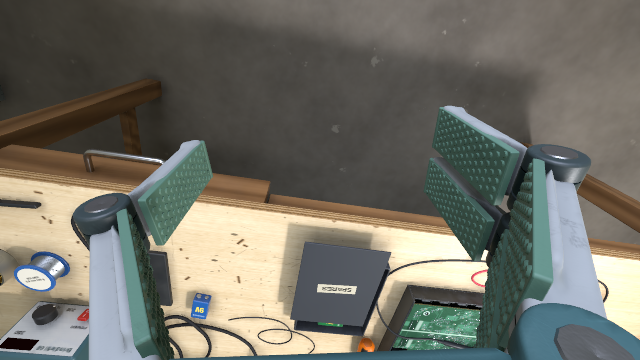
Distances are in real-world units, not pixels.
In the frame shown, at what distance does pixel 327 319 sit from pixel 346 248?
0.519 feet

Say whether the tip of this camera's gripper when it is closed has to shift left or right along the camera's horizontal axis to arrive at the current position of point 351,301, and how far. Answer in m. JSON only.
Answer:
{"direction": "right", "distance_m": 0.050}

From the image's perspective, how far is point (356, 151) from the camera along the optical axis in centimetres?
117.2

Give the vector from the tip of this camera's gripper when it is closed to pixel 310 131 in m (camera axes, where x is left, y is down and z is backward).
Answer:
(0.039, -0.185, -0.951)

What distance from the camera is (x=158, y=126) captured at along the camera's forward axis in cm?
110.7

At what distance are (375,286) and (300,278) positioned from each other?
4.58 inches

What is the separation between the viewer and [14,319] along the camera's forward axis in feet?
1.629

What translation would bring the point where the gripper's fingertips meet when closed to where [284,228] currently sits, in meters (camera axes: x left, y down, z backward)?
(0.052, 0.084, -0.231)

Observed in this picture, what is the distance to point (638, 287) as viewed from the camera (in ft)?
1.576

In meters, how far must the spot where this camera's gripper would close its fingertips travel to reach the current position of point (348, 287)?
0.310

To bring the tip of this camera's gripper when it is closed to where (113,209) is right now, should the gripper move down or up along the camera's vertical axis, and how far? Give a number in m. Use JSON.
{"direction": "down", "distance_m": 0.024}

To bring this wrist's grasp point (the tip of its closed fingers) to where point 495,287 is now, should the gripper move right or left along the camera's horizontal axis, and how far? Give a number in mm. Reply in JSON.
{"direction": "right", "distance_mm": 62}

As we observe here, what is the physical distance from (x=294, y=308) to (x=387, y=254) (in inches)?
7.06

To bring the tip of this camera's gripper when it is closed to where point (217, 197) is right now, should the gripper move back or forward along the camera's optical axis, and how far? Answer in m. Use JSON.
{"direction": "forward", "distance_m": 0.226}

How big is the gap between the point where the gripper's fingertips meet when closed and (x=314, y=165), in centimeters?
102.7

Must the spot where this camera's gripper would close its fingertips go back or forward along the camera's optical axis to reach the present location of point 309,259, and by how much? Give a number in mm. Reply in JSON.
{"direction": "forward", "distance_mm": 221}

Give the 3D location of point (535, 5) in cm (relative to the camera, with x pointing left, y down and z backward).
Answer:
(-72.2, -58.5, -92.7)

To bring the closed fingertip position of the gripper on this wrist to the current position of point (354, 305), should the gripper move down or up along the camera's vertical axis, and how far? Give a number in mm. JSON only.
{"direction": "down", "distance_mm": 215}

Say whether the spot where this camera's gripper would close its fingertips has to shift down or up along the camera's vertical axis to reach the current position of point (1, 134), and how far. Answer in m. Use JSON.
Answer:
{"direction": "up", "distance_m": 0.071}

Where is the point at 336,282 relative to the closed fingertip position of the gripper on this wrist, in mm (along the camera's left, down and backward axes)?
(-25, 168, -245)
